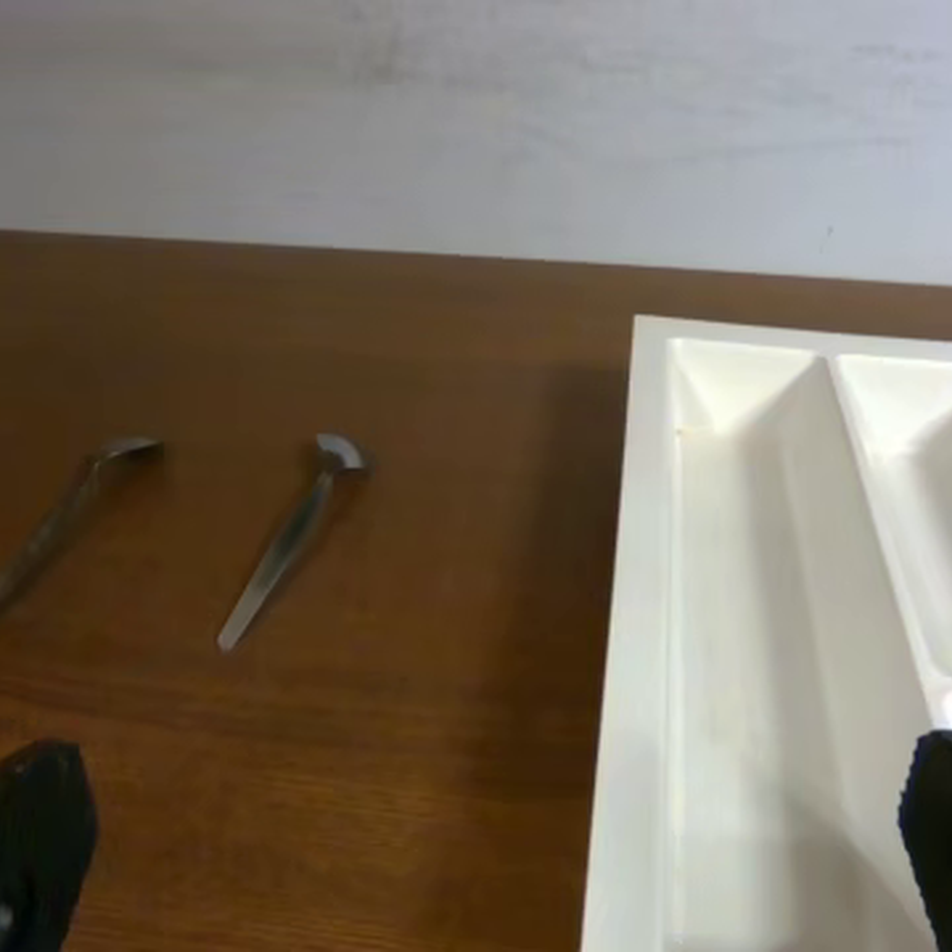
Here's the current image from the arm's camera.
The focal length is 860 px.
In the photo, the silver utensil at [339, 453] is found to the left of the gripper.
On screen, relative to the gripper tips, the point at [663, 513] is higher.
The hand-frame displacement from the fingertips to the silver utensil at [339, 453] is 0.081 m to the left, 0.100 m down and 0.308 m forward.
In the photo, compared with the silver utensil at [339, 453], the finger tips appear lower.
